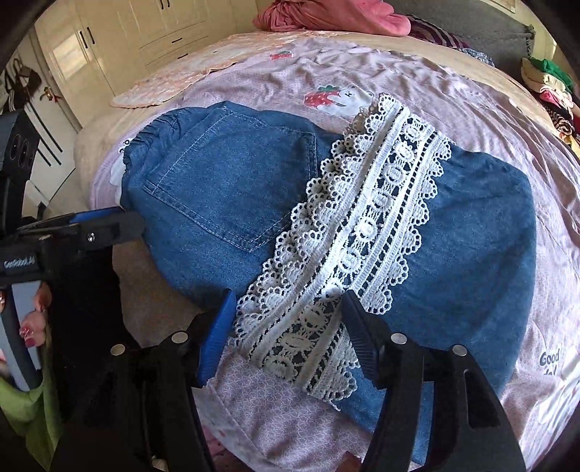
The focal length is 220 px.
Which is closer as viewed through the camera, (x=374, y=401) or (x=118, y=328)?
(x=374, y=401)

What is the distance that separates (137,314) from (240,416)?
0.419ft

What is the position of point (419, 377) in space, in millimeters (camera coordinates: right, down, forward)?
(42, 44, 51)

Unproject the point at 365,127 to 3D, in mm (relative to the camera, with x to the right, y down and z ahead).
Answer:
(53, -75, 131)

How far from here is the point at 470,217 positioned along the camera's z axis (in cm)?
10.7

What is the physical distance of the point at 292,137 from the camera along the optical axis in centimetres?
15.7

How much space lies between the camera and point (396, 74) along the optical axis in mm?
280

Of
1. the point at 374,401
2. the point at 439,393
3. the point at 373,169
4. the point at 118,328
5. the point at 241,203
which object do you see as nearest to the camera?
the point at 439,393

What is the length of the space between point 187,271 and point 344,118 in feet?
0.693

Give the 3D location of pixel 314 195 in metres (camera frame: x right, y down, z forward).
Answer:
(0.016, -0.026, 0.130)

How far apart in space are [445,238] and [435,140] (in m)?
0.074

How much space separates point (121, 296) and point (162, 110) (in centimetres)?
35.2

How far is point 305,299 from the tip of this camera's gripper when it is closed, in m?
0.023

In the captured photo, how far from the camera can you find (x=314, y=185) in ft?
0.437

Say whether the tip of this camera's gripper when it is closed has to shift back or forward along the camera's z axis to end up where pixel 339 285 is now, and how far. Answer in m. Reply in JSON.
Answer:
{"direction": "back", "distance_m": 0.019}

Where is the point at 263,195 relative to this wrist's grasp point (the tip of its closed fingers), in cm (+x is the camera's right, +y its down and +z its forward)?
(-1.7, -6.5, 1.6)

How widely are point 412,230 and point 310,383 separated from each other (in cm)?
9.8

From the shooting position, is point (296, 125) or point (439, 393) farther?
point (296, 125)

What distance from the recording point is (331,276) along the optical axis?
110 millimetres

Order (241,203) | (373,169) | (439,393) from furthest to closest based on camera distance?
(241,203) → (373,169) → (439,393)

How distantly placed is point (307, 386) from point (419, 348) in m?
0.056

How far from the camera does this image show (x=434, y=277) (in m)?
0.104

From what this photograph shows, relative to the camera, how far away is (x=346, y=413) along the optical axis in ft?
0.305

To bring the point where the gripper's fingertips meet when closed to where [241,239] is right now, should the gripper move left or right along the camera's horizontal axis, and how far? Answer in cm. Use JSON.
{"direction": "left", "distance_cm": 3.0}

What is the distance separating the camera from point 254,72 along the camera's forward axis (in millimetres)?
314

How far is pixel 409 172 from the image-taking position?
118 millimetres

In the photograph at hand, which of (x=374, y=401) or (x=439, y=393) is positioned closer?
(x=439, y=393)
